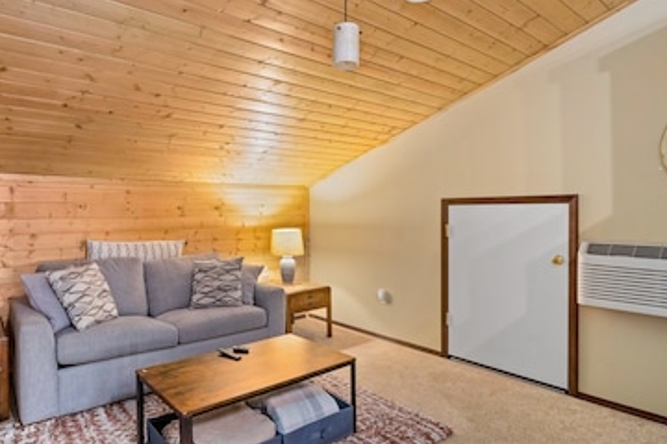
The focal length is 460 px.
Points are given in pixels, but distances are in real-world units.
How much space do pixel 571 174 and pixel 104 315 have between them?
127 inches

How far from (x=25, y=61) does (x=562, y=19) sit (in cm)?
311

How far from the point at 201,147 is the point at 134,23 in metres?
1.46

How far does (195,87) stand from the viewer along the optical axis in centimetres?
268

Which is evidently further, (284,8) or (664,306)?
(664,306)

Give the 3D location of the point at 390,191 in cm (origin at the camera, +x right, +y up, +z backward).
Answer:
(50, 31, -433)

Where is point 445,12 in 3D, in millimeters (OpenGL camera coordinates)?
(615, 1201, -2589)

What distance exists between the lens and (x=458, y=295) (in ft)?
12.7

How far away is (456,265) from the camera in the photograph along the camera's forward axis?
3.88m

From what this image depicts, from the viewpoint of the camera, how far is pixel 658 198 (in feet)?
9.54

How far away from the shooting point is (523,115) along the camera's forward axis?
11.3ft

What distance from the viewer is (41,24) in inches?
73.8

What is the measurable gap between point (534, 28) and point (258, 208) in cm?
289

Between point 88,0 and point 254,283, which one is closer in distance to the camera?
point 88,0

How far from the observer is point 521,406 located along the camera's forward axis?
3.08 meters

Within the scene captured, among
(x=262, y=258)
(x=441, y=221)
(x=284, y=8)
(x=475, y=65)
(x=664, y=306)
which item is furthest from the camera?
(x=262, y=258)

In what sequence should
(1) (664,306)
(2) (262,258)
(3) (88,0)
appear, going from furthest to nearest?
(2) (262,258) > (1) (664,306) > (3) (88,0)

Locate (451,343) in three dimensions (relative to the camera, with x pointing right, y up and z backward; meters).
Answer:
(0.93, -0.98, -3.94)

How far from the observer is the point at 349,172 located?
4686mm

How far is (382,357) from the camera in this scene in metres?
3.91

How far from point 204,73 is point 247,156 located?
1.35 metres

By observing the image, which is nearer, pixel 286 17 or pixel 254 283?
pixel 286 17

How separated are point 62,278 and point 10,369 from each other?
0.59 meters
